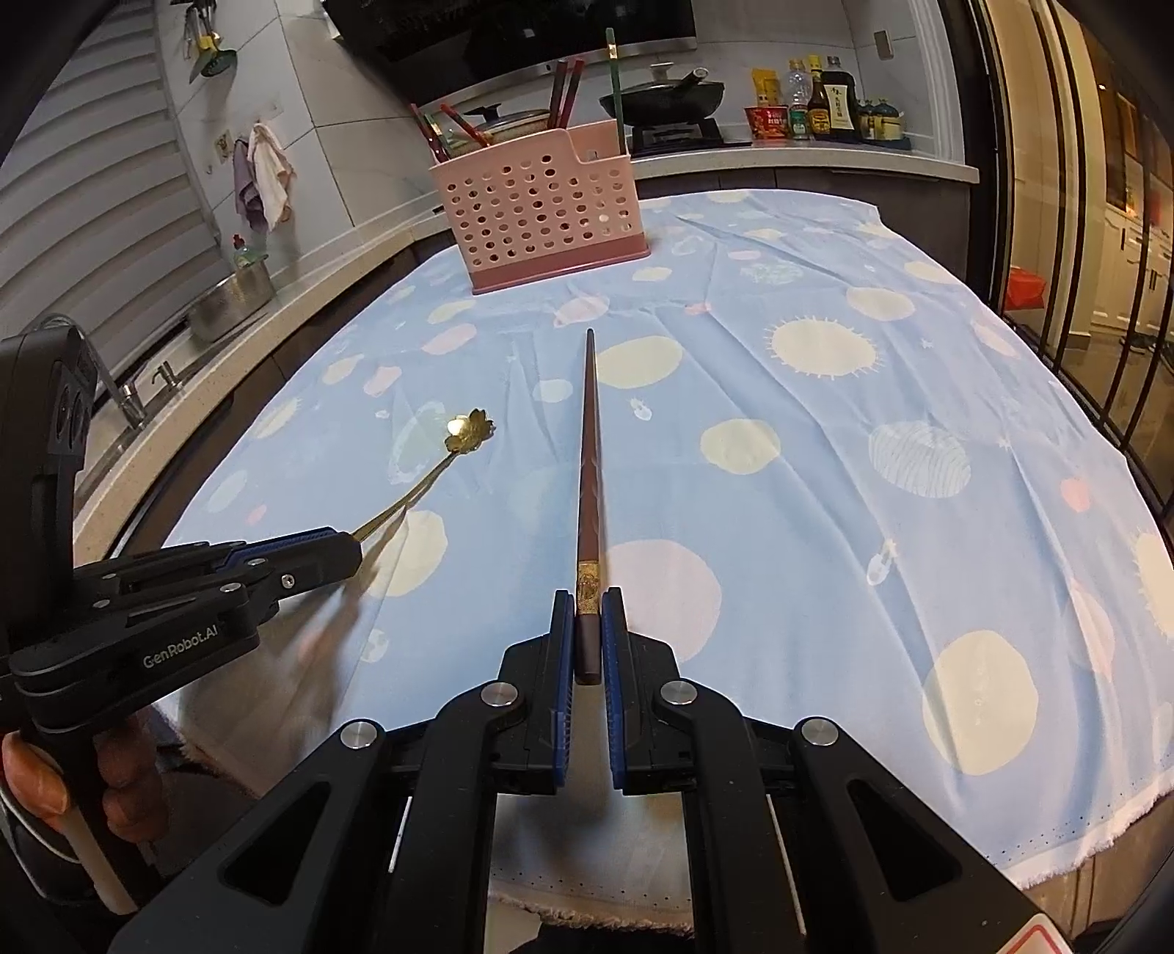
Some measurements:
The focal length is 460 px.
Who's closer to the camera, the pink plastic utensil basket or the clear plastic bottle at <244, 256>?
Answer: The pink plastic utensil basket
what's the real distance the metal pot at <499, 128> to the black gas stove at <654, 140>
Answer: 15.1 in
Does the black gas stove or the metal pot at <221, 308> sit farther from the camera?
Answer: The black gas stove
